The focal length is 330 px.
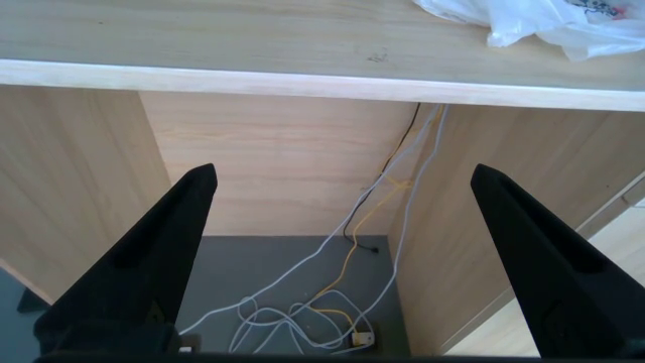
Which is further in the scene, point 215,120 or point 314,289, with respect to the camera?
point 314,289

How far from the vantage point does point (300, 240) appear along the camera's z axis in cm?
124.2

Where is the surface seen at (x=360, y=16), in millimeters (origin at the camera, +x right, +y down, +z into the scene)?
(31, -142, 274)

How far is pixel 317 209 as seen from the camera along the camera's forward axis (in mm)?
1160

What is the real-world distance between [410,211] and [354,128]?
0.335 m

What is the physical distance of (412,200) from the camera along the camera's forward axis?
1.035 metres

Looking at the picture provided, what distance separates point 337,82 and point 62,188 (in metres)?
0.527

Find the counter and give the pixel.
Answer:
(202, 40)

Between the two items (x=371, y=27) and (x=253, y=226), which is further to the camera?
(x=253, y=226)

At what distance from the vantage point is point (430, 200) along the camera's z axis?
919 mm

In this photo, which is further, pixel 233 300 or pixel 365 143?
pixel 233 300

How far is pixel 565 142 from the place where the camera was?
19.43 inches

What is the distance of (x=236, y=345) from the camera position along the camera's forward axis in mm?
1032

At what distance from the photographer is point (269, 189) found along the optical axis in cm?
106.9

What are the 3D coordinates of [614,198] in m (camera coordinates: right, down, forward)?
(0.361, 0.011, 0.415)

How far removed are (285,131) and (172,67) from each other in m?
0.714

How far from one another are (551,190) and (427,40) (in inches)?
15.65

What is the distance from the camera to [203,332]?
103.8 centimetres
